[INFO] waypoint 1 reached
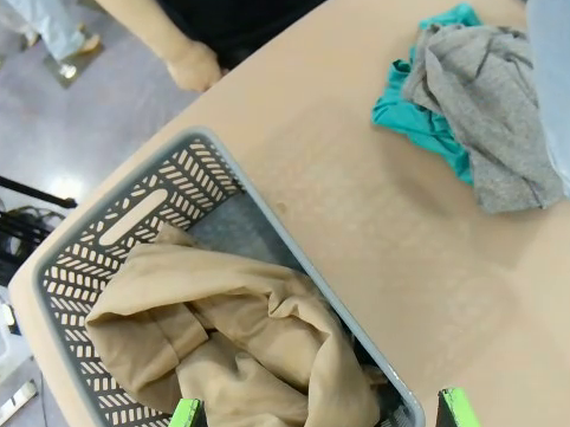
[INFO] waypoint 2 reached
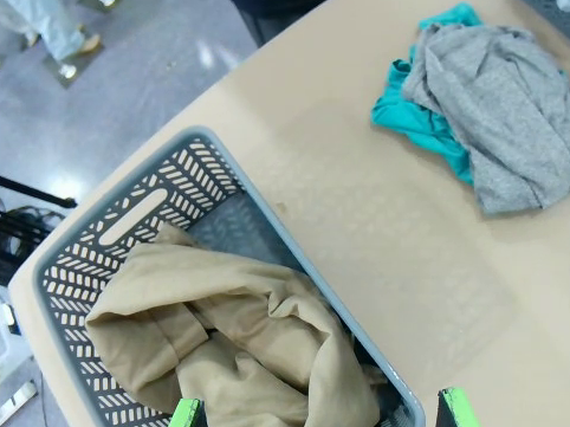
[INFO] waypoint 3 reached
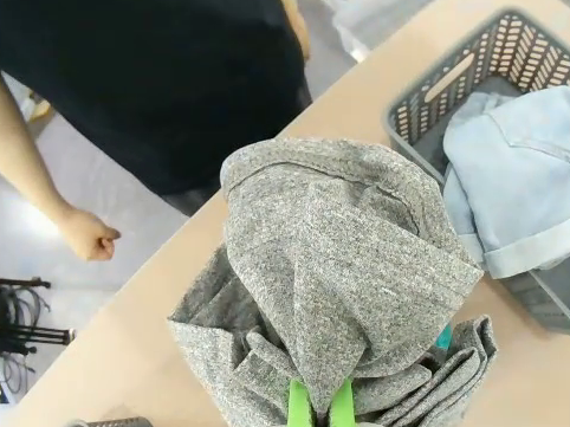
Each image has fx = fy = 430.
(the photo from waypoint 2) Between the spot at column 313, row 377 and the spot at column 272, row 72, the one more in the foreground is the spot at column 313, row 377.
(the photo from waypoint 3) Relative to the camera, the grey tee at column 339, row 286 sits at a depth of 117mm.
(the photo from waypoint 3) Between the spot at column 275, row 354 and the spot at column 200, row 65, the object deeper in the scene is the spot at column 200, row 65.
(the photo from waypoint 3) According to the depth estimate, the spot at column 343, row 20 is 1478mm from the camera.
